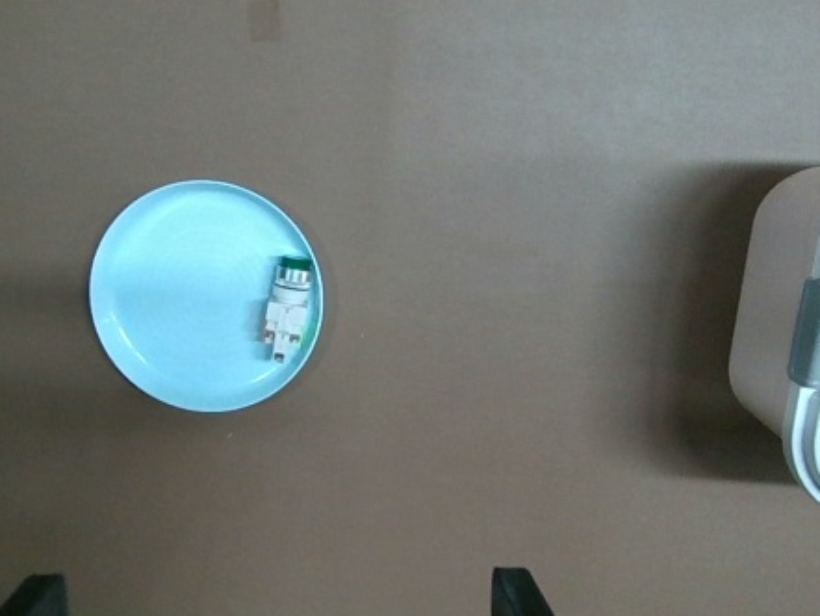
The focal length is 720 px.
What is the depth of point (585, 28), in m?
0.529
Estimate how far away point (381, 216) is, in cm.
56.3
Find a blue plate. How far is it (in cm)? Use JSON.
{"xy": [184, 262], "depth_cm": 57.5}
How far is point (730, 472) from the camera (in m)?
0.594
